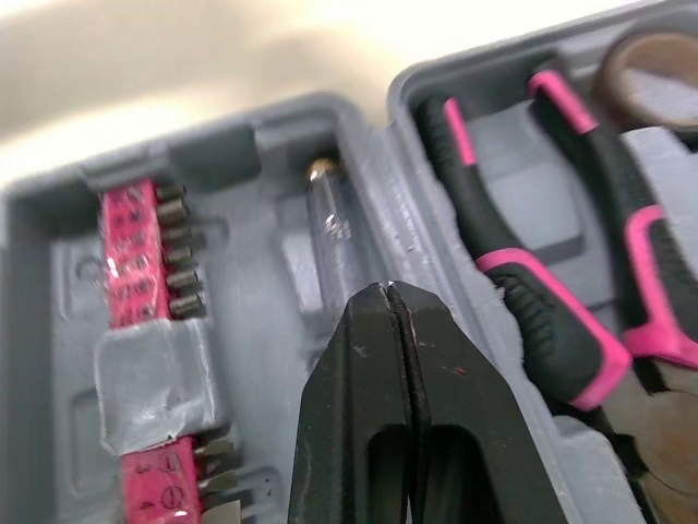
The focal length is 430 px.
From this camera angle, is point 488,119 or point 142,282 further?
point 488,119

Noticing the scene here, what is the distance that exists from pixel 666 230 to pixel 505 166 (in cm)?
4.6

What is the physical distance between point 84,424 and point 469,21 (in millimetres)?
187

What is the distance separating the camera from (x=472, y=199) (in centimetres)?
12.0

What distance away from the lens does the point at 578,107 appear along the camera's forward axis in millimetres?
127

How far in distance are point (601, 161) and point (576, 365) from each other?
2.39 inches

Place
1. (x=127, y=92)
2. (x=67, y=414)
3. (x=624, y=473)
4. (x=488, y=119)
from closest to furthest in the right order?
(x=624, y=473) < (x=67, y=414) < (x=488, y=119) < (x=127, y=92)

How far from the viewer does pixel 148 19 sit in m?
0.18

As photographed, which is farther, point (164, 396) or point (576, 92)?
point (576, 92)

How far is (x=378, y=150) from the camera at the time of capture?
0.419 feet

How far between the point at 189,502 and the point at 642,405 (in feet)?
0.35

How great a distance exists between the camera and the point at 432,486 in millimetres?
60

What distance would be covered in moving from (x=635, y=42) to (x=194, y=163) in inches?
5.92

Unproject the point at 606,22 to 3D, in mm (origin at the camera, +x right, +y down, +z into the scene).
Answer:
(84, -79, 138)

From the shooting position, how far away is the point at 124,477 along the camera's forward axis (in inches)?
3.90

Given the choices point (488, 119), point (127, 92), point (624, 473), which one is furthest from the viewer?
point (127, 92)

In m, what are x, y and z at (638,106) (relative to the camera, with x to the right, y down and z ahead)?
(0.091, -0.050, 0.134)

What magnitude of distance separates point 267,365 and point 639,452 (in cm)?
9.0

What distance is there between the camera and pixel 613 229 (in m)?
0.12

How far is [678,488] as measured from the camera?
9.0 centimetres

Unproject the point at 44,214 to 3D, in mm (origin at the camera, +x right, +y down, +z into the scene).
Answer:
(-97, -16, 135)

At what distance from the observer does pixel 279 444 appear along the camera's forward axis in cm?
10.7
